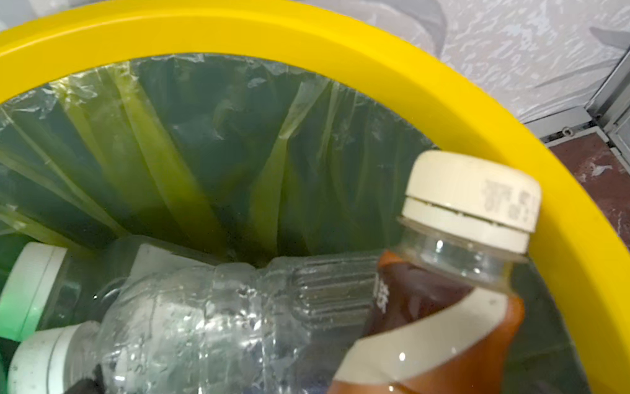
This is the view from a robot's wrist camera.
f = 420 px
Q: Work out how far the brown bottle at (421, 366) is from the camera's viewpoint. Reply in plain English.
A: Close to 3.9 inches.
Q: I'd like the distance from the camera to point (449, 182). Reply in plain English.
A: It's about 4.1 inches away.
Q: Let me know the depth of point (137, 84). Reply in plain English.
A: About 6.7 inches from the camera.
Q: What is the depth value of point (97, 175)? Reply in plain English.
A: The depth is 7.7 inches.
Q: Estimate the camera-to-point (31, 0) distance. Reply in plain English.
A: 8.3 inches.
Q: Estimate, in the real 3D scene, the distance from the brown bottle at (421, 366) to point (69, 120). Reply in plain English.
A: 6.3 inches or so.
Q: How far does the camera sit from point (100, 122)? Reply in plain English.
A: It's roughly 7.0 inches from the lens.
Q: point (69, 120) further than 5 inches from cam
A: Yes
